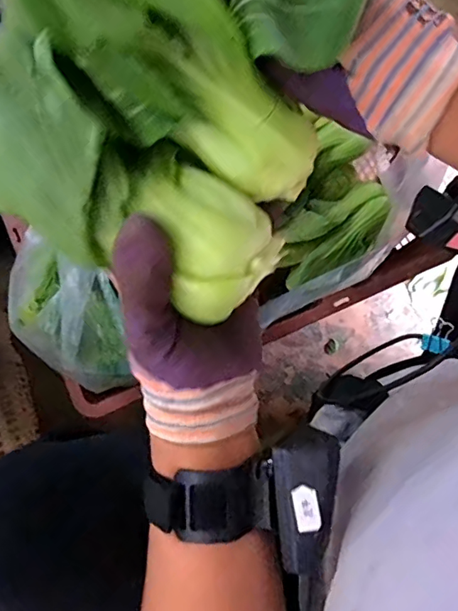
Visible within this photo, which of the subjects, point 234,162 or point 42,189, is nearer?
point 42,189

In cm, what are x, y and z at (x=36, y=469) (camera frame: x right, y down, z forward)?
(-13.8, 11.7, 37.0)

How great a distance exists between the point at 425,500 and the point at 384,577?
0.118 ft

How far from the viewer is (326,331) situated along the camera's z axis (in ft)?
2.54

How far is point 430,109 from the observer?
229mm

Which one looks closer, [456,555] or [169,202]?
[456,555]

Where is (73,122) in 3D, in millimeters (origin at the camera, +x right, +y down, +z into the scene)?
(-70, -82, 217)

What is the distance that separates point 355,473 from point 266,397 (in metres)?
0.45

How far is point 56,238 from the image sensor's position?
0.756ft

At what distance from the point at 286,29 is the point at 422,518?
0.692ft

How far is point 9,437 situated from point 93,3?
55.5 cm

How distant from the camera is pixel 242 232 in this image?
23.6cm

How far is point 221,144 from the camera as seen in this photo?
0.23 m

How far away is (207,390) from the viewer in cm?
26.1

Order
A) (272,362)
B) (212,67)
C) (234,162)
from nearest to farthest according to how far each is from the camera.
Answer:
(212,67), (234,162), (272,362)

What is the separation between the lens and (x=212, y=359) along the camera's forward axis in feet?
0.85

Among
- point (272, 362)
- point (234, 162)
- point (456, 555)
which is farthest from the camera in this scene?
point (272, 362)

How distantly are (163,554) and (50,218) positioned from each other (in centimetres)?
18.4

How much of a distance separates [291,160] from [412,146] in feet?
0.20

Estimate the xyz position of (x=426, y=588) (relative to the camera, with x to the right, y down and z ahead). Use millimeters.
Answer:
(72, 102, 189)

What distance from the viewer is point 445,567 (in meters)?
0.19

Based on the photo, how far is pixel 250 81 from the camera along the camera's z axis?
22.1cm
